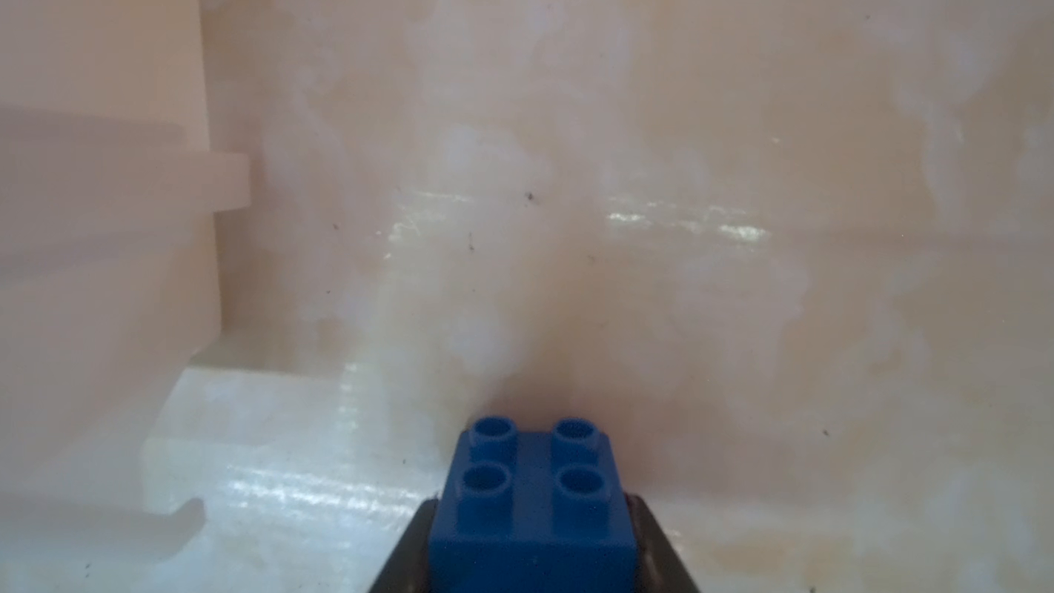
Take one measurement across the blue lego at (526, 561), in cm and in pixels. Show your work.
True span ≈ 3.1 cm
Edge pixels: (428, 561), (636, 561)
Apparent span = 636 − 428 = 208 px
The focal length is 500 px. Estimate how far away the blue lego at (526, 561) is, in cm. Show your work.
Distance from the camera = focal length × true span / apparent span = 500 × 3.1 / 208 = 7.5 cm
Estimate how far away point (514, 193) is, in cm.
10.1
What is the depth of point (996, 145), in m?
0.095
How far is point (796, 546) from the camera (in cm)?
10.8
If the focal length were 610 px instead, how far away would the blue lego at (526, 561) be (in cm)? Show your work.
Distance from the camera = focal length × true span / apparent span = 610 × 3.1 / 208 = 9.1 cm
